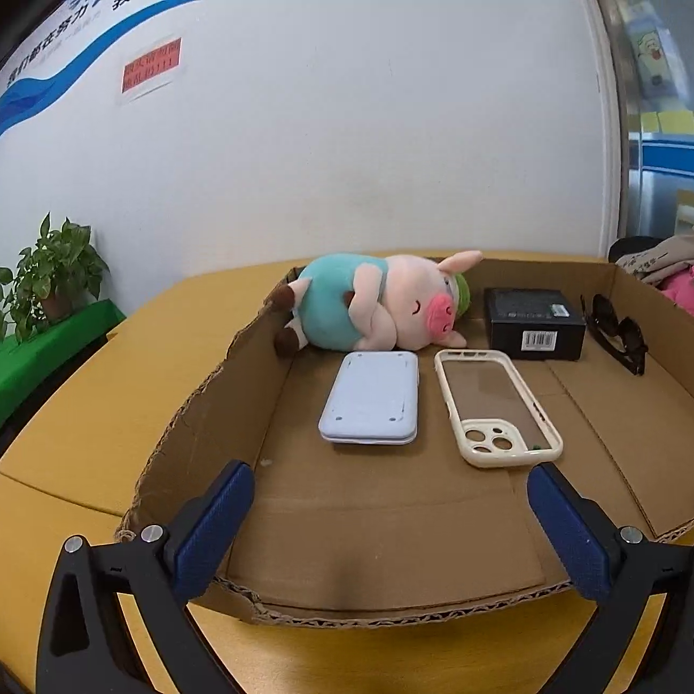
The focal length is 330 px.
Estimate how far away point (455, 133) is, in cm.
67.9
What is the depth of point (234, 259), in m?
0.809
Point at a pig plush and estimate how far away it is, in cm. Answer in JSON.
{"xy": [347, 302], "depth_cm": 29.6}
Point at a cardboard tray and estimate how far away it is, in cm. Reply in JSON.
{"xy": [352, 536], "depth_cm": 16.2}
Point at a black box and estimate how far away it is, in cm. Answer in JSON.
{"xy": [530, 324], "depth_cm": 29.6}
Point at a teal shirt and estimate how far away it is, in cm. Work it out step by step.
Location: (326, 324)
Edge pixels: (332, 349), (346, 253)
Size in pixels = sqrt((346 - 332)^2 + (349 - 253)^2) = 97 px
Real size: about 9.6 cm
Distance = focal length * real size / size in pixels = 330 * 9.6 / 97 = 32.7 cm
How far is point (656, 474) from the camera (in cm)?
17.1
